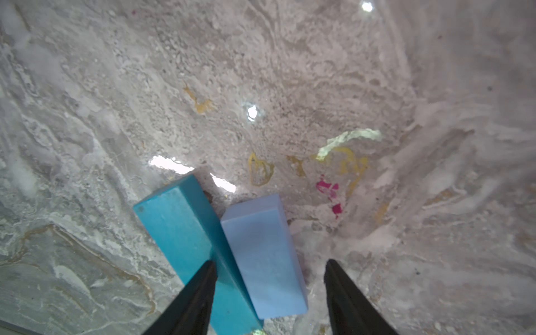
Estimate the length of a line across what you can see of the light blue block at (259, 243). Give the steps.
Physical size ≈ 6.2 cm
Opposite edges: (247, 201), (281, 316)
Size in pixels = √((281 - 247)² + (316 - 201)²) = 120 px
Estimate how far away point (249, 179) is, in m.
0.098
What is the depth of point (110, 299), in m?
0.133
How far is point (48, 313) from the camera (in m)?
0.144
